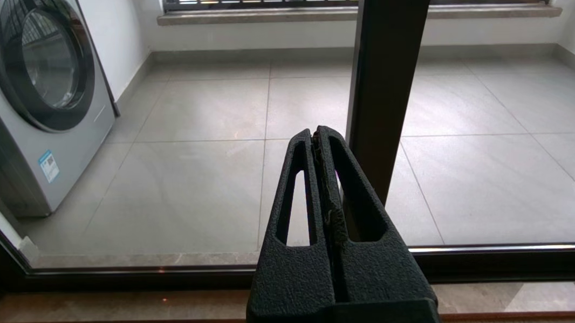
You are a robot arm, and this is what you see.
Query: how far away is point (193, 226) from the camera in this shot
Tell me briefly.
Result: Around 1.23 meters.
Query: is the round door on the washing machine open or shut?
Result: it looks shut
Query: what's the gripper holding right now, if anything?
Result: it isn't holding anything.
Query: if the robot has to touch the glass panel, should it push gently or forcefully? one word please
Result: gently
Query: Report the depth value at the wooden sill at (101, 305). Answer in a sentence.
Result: It's roughly 0.97 meters from the lens.
